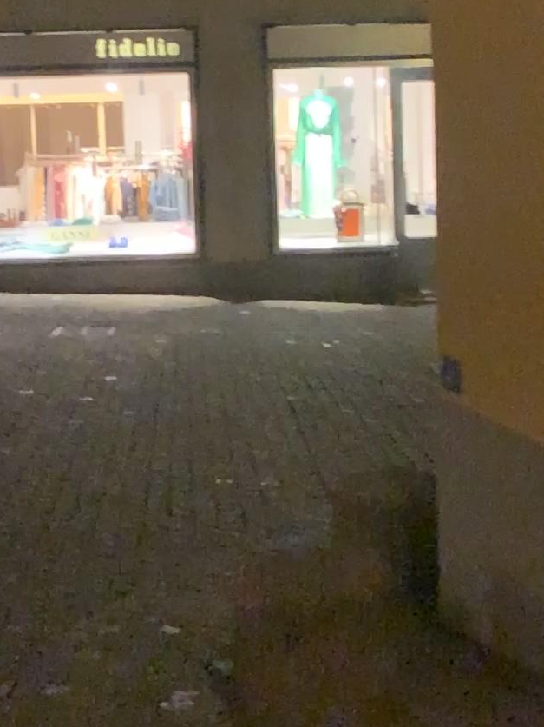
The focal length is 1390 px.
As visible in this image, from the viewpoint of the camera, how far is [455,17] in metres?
4.61

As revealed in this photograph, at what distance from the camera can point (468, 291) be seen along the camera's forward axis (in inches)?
188

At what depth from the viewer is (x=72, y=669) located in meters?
4.78

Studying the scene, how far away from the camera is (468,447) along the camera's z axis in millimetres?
4859

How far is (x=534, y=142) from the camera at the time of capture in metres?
4.16

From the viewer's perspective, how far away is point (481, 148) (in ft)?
15.1

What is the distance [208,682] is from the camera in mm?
4580
